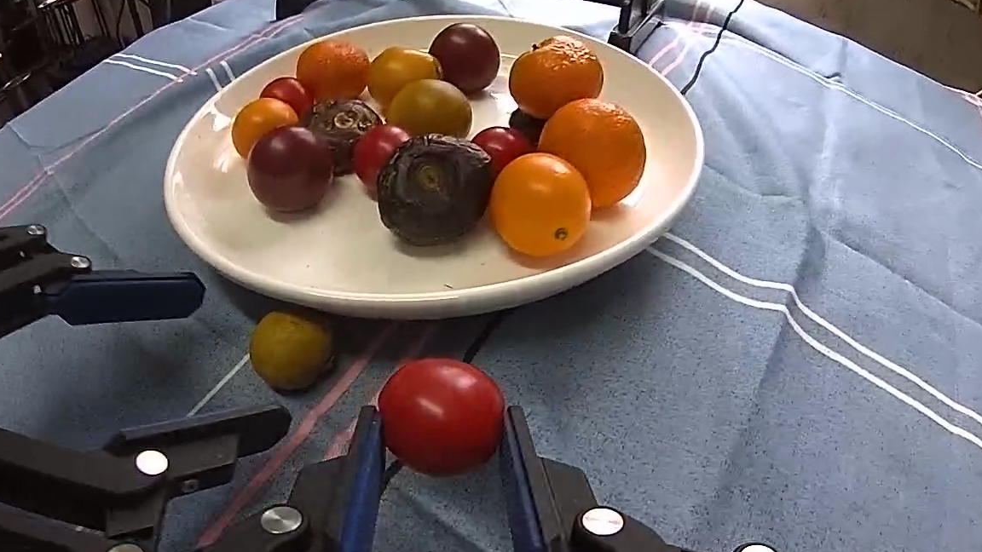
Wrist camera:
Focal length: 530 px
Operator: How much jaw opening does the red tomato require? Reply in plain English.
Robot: About 2.9 centimetres across.
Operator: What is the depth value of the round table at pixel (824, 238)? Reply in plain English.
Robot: 21.2 centimetres from the camera.
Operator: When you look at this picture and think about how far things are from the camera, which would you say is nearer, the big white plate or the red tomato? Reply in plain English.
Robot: the red tomato
